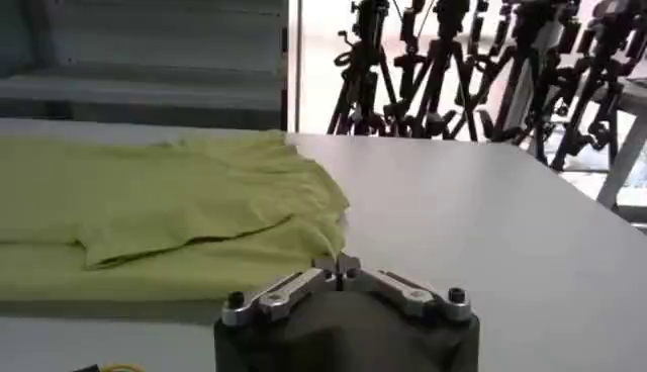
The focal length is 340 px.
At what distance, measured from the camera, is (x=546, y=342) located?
21.6 cm

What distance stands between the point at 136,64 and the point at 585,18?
1.87m

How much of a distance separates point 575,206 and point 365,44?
84.9cm

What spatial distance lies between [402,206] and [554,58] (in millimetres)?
974

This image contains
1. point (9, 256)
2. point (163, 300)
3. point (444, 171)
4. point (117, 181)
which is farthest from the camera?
point (444, 171)

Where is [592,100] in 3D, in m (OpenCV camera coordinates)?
(0.909, -0.315, 1.134)

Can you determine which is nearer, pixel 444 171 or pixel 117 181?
pixel 117 181

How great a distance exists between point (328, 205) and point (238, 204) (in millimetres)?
91

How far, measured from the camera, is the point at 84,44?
123.7 centimetres

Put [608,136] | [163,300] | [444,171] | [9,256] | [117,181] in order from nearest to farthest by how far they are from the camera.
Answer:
[163,300] < [9,256] < [117,181] < [444,171] < [608,136]

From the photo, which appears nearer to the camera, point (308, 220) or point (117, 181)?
point (308, 220)

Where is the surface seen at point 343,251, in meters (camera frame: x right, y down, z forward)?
(0.013, 0.050, 0.286)

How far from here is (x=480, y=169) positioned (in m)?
0.46

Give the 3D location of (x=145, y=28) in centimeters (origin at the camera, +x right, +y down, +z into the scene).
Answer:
(-67.0, -60.0, 121.6)

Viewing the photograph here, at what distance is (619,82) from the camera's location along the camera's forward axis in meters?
1.05

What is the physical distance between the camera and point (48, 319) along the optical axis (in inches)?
8.26

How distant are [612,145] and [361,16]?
1.02 metres

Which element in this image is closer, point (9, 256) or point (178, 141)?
point (9, 256)

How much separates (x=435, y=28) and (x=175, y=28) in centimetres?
96.7

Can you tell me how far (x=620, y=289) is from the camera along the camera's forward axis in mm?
263

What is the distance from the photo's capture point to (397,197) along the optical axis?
1.227 feet

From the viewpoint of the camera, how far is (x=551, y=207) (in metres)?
0.38

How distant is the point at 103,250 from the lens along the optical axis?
10.55 inches
